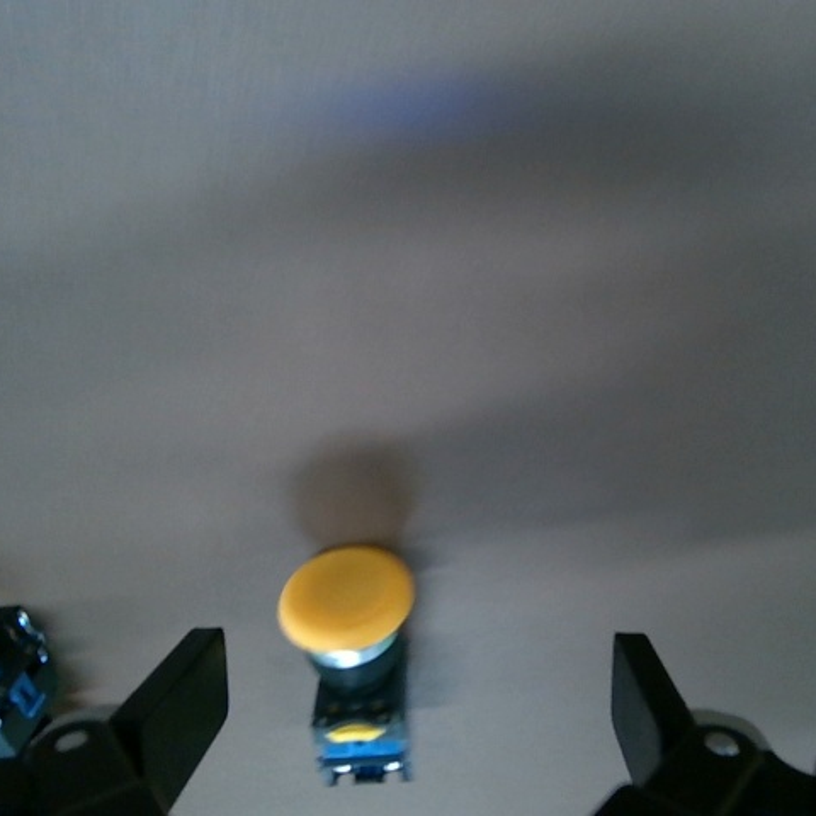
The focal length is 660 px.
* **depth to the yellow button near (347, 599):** 19 cm
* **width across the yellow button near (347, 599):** 4 cm
